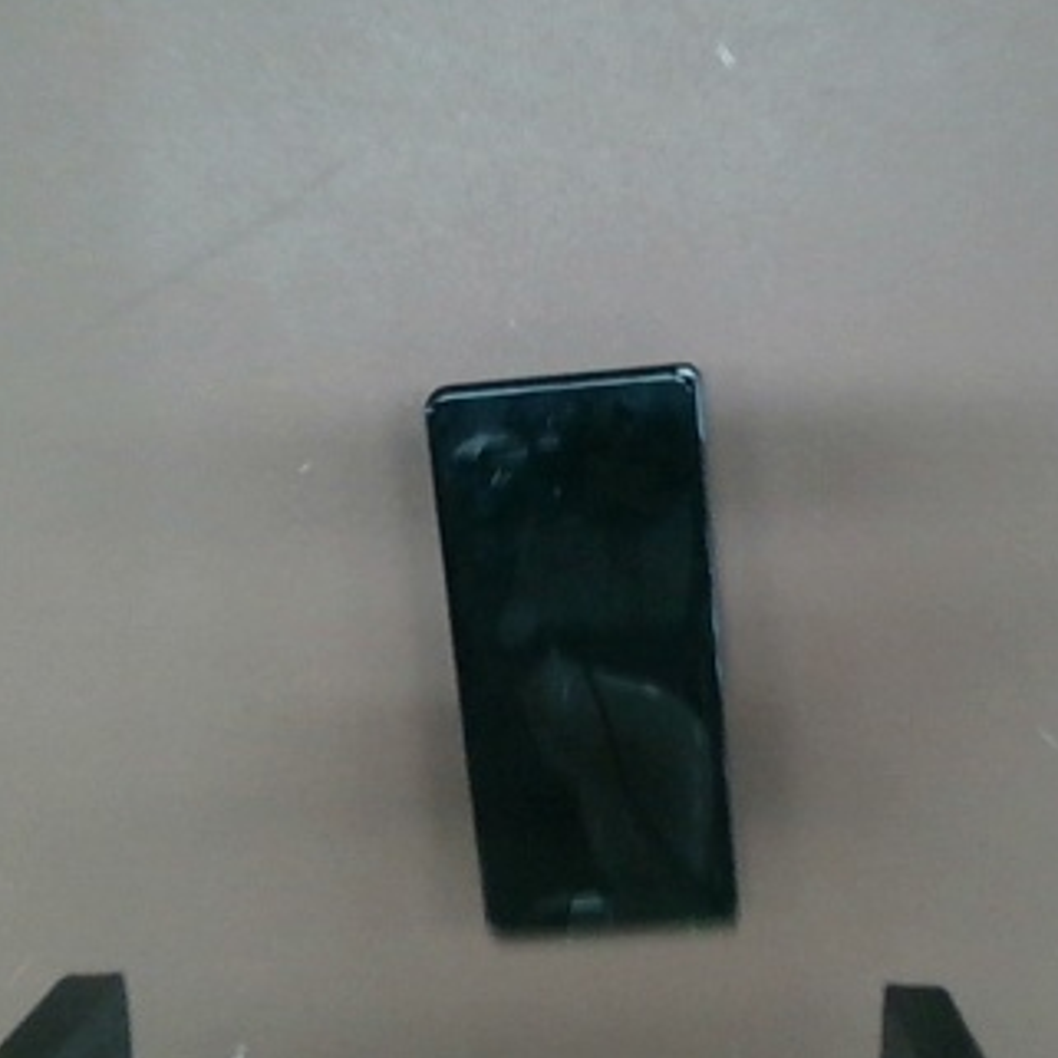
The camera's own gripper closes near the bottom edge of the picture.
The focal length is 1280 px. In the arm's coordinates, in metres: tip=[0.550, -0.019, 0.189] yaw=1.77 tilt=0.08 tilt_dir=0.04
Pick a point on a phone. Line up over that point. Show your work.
Phone: at (568, 479)
Spot straight below the gripper: (562, 641)
Error right in the image: about 0.003 m
Error up in the image: about 0.043 m
Image right, in the arm's axes = (cos(yaw), sin(yaw)) = (cos(1.77), sin(1.77)) = (-0.198, 0.980)
Image up, in the arm's axes = (-sin(yaw), cos(yaw)) = (-0.980, -0.198)
Move = error right * image right + error up * image up = 0.003 * (-0.198, 0.980) + 0.043 * (-0.980, -0.198) = (-0.043, -0.006) m
New position = tip + move = (0.550, -0.019) + (-0.043, -0.006) = (0.507, -0.025) m
Distance to move = sqrt((-0.043)^2 + (-0.006)^2) = 0.043 m
Lined up to begin with (within 0.02 m)? 0.043 >= 0.02, so no
